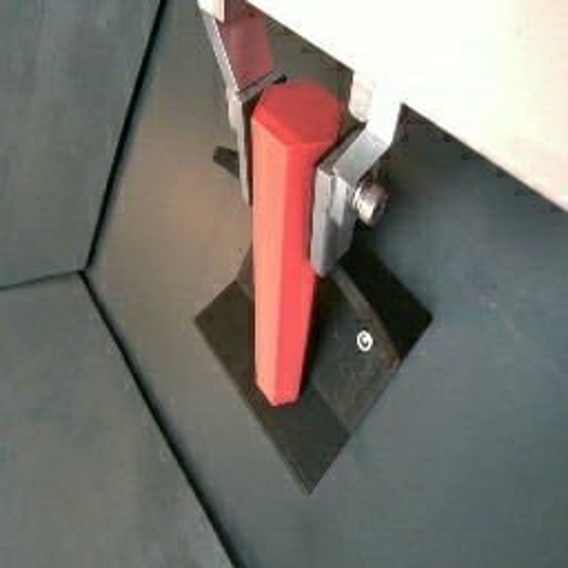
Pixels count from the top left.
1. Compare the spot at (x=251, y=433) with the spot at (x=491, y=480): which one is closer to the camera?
The spot at (x=491, y=480) is in front.
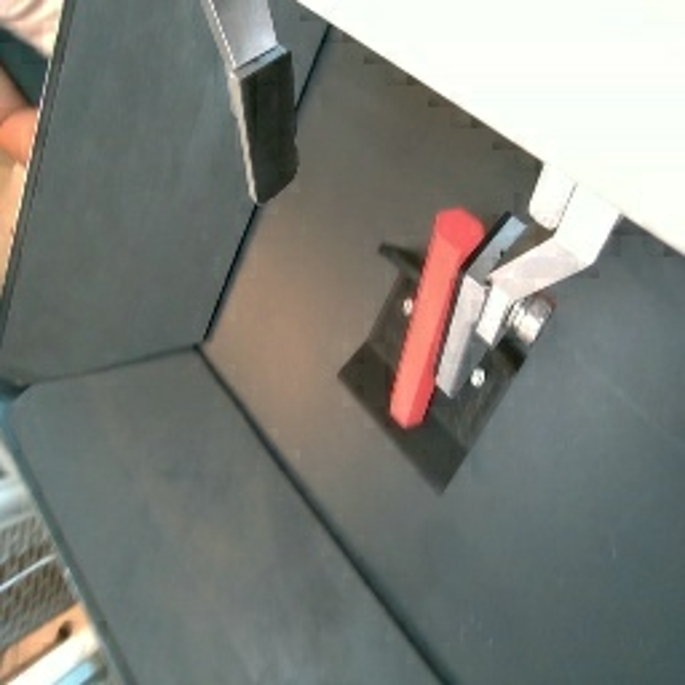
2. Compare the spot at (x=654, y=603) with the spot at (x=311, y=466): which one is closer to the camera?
The spot at (x=654, y=603) is in front.
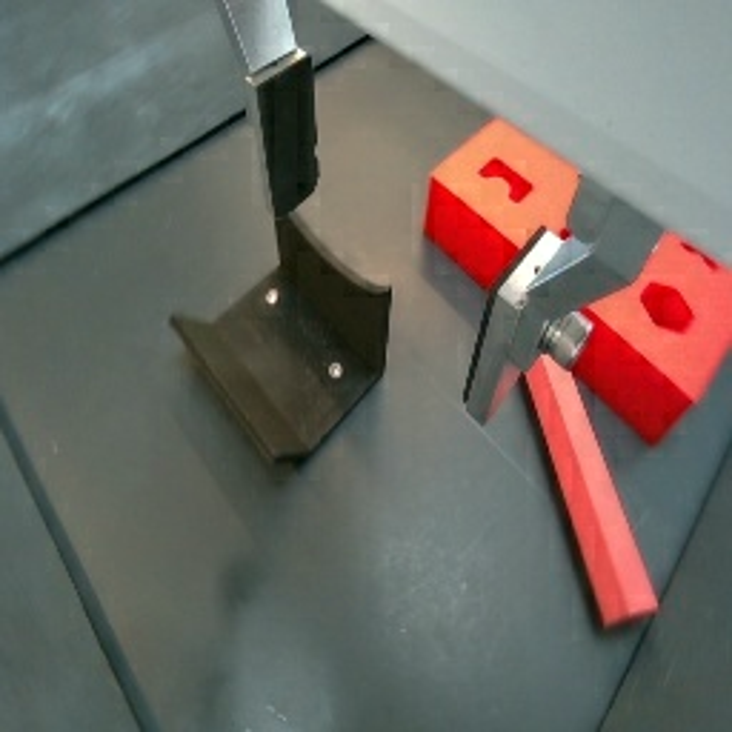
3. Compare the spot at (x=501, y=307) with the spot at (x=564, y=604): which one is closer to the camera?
The spot at (x=501, y=307) is in front.
